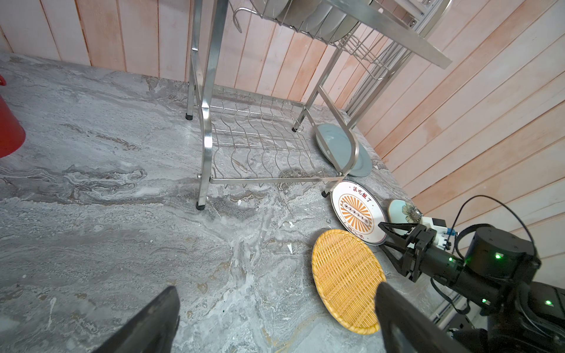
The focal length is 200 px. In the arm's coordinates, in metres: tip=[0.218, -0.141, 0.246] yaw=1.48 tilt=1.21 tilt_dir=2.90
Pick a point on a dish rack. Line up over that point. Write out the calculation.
Dish rack: at (259, 147)
Spot straight below the gripper: (206, 340)
Gap right in the picture ≈ 0.053 m
Gap up in the picture ≈ 0.378 m
Picture right, in the arm's axes = (cos(yaw), sin(yaw)) = (cos(1.48), sin(1.48)) = (0.091, 0.996)
Picture up, in the arm's axes = (-sin(yaw), cos(yaw)) = (-0.996, 0.091)
Move = gap right × picture right + gap up × picture up = 0.053 × (0.091, 0.996) + 0.378 × (-0.996, 0.091) = (-0.372, 0.087) m
Goal = tip + move = (0.218, -0.141) + (-0.372, 0.087) = (-0.154, -0.054) m
Length of the move = √((-0.372)² + 0.087²) = 0.382 m
Already lined up (within 0.02 m)? 0.382 ≥ 0.02, so no
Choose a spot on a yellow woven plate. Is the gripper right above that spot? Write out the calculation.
Yellow woven plate: at (348, 274)
Spot straight below the gripper: (206, 340)
Gap right in the picture ≈ 0.258 m
Gap up in the picture ≈ 0.107 m
Picture right, in the arm's axes = (cos(yaw), sin(yaw)) = (cos(1.48), sin(1.48)) = (0.091, 0.996)
Picture up, in the arm's axes = (-sin(yaw), cos(yaw)) = (-0.996, 0.091)
Move = gap right × picture right + gap up × picture up = 0.258 × (0.091, 0.996) + 0.107 × (-0.996, 0.091) = (-0.083, 0.267) m
Goal = tip + move = (0.218, -0.141) + (-0.083, 0.267) = (0.135, 0.126) m
Length of the move = √((-0.083)² + 0.267²) = 0.280 m
Lined up (within 0.02 m)? 0.280 ≥ 0.02, so no
